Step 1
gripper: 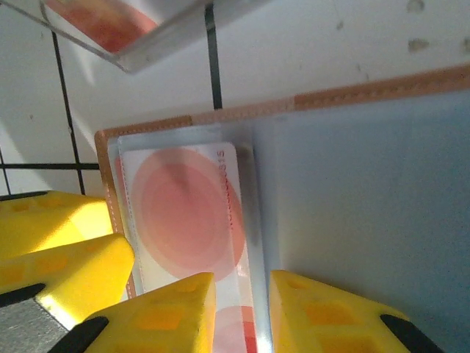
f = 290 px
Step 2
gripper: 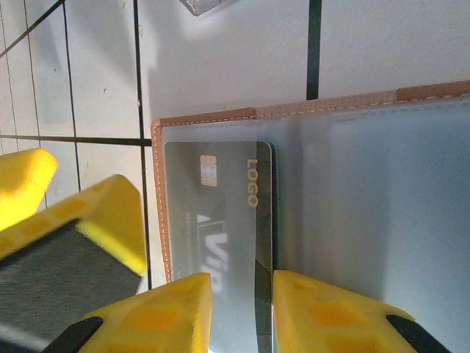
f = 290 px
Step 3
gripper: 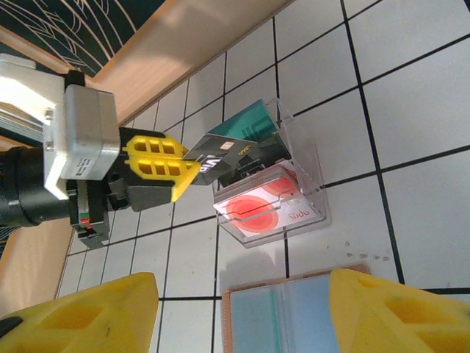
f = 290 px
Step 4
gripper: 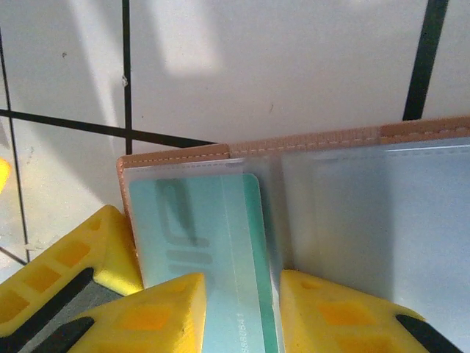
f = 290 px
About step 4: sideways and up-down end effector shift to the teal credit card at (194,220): Left 1.6 centimetres / up 1.5 centimetres.
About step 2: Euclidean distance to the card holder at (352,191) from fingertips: 4.6 centimetres.
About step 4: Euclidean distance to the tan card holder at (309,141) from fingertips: 5.0 centimetres.
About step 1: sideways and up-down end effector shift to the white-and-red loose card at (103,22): Left 4.9 centimetres / up 7.7 centimetres.
